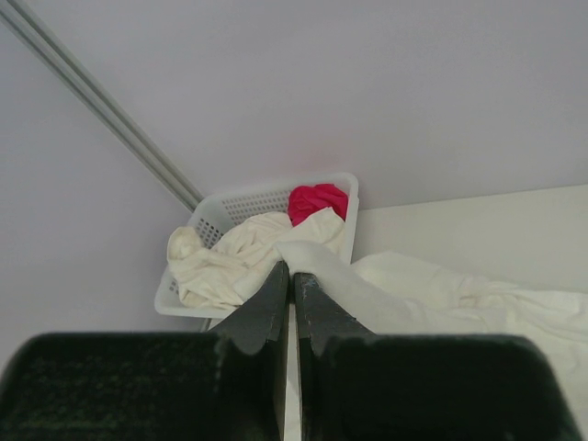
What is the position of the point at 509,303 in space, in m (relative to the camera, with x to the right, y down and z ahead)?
(0.279, 0.101, 0.467)

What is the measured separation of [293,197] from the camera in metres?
0.649

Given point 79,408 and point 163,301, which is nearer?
point 79,408

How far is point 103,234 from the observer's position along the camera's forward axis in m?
0.578

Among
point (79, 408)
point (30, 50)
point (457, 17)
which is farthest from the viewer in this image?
point (30, 50)

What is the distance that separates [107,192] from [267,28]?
368 mm

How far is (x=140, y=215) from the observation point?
2.115ft

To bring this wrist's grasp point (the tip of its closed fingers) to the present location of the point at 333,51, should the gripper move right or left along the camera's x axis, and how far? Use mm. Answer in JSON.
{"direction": "right", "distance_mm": 48}

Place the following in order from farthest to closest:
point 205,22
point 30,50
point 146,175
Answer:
point 146,175 > point 30,50 > point 205,22

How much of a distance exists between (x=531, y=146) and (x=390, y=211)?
0.771 feet

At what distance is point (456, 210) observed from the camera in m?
0.586

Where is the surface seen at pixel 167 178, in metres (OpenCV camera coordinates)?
(-0.247, -0.092, 0.692)

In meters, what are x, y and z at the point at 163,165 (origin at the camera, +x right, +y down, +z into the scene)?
(-0.250, -0.114, 0.680)

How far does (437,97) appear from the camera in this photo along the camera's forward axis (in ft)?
1.526

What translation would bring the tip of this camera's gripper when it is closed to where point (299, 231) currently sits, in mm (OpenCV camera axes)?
(8, -10, 427)

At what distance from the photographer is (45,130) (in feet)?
1.686

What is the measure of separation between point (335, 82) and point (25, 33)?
0.429m

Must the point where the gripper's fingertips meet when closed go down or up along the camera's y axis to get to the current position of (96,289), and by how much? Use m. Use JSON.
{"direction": "down", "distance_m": 0.082}

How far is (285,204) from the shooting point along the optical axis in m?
0.694

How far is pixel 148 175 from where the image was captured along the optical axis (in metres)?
0.669

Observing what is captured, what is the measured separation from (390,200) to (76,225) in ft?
1.686

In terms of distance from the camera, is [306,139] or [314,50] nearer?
[314,50]

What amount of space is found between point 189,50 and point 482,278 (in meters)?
0.511

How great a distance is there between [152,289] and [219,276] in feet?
0.544

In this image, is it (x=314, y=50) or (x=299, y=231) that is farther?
(x=299, y=231)

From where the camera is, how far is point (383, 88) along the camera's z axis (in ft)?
1.545

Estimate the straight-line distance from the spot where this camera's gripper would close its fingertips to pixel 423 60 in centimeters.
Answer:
38.6
